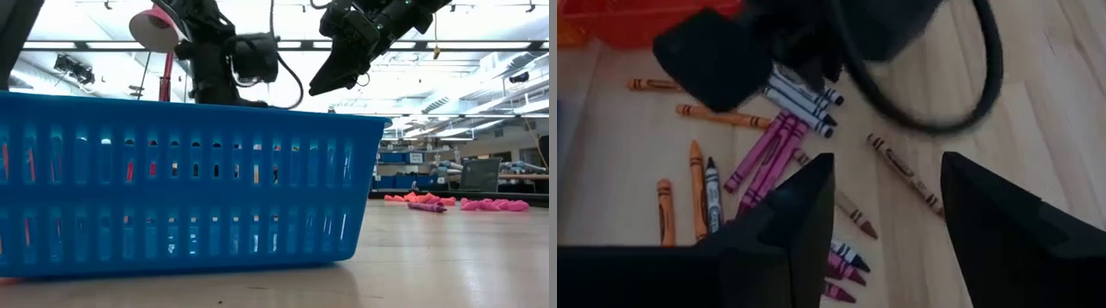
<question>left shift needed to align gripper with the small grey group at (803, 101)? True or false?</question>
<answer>true</answer>
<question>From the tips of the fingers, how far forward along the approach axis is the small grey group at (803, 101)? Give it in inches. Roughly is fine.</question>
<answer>8</answer>
